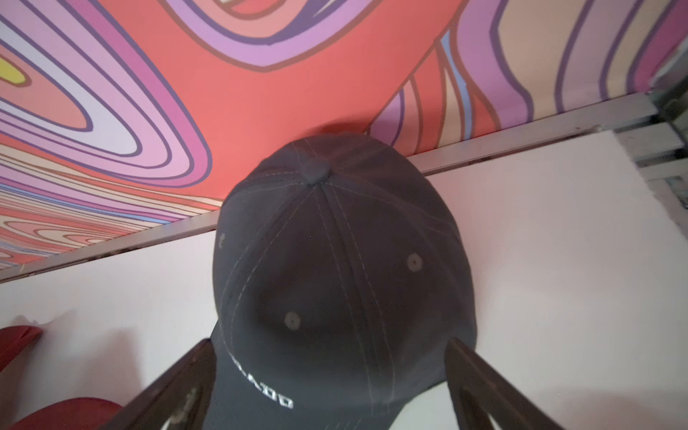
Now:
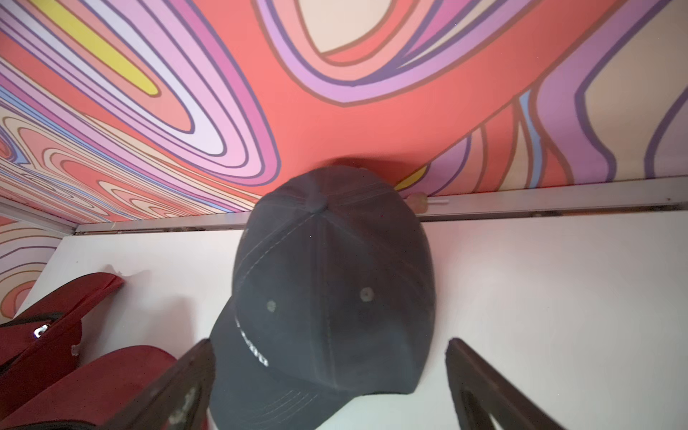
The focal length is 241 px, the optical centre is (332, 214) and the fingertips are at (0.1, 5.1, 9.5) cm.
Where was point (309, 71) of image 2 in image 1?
[214, 29]
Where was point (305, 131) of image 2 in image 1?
[229, 108]
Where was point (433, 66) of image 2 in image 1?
[351, 10]
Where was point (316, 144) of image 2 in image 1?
[247, 123]
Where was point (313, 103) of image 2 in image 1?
[229, 70]
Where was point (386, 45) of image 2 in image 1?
out of view
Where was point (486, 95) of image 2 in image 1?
[409, 40]
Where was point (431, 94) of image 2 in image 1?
[355, 45]
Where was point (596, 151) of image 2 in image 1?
[515, 91]
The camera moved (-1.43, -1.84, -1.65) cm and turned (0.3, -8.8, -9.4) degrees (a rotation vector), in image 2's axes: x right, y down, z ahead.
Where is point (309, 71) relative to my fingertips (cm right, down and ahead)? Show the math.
In image 1: (214, 29)
Lens distortion: small
Without the rotation = (214, 29) rotated by (-0.3, 8.8, 9.4) degrees = (286, 27)
Parallax in y = 27 - 71 = -44 px
Pixels from centre = 27 - 214 = -187 px
Depth = (focal length × move down - pixels from centre × move ahead) / parallax = (241 × (-1.84) - (-187) × (-1.65)) / (-44) = (-443.44 - 308.55) / (-44) = -751.99 / (-44) = 17.1 cm
Right of the camera ≈ -1.6 cm
Down from the camera ≈ -9.5 cm
Offset = (right, down, depth) - fingertips = (-1.6, -9.5, 17.1) - (0.1, 5.1, 9.5) = (-1.7, -14.6, 7.6) cm
Is that point where the fingertips would close? no
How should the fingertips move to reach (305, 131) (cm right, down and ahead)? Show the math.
In image 1: (229, 108)
Lens distortion: small
Without the rotation = (229, 108) rotated by (-0.3, 8.8, 9.4) degrees = (288, 103)
Parallax in y = 103 - 131 = -28 px
Pixels from centre = 103 - 214 = -111 px
Depth = (focal length × move down - pixels from centre × move ahead) / parallax = (241 × (-1.84) - (-111) × (-1.65)) / (-28) = (-443.44 - 183.15) / (-28) = -626.59 / (-28) = 22.4 cm
Right of the camera ≈ -2.5 cm
Down from the camera ≈ -7.2 cm
Offset = (right, down, depth) - fingertips = (-2.5, -7.2, 22.4) - (0.1, 5.1, 9.5) = (-2.6, -12.3, 12.9) cm
Is that point where the fingertips would close? no
